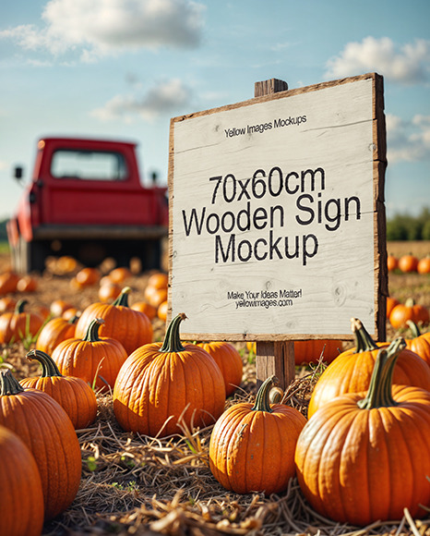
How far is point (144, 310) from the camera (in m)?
6.078
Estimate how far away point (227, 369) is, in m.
3.453
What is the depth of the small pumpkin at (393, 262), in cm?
975.8
